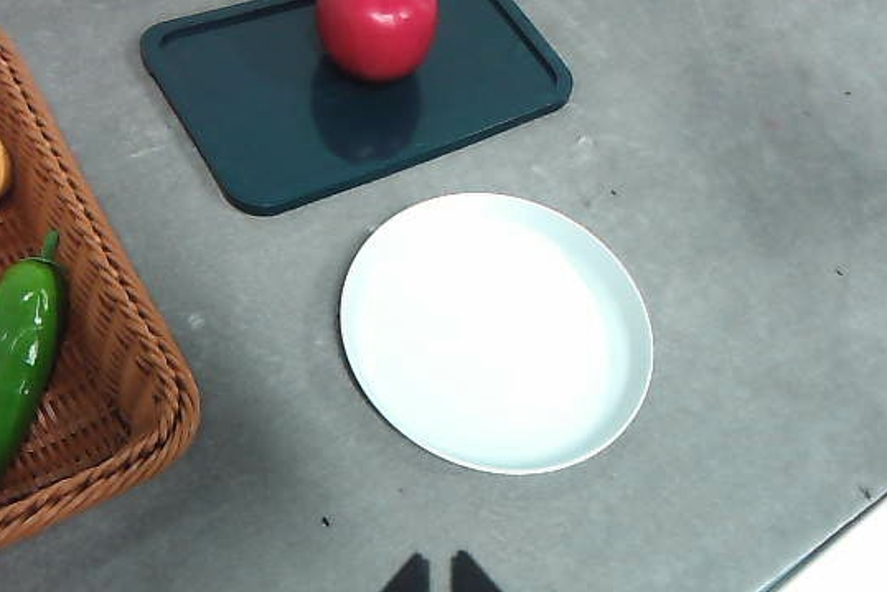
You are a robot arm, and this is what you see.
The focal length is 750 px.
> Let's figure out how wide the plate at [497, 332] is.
7.4 inches.
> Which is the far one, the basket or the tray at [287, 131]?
The tray.
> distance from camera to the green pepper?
14.0 inches.
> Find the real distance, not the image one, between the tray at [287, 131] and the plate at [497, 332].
7.5 inches.
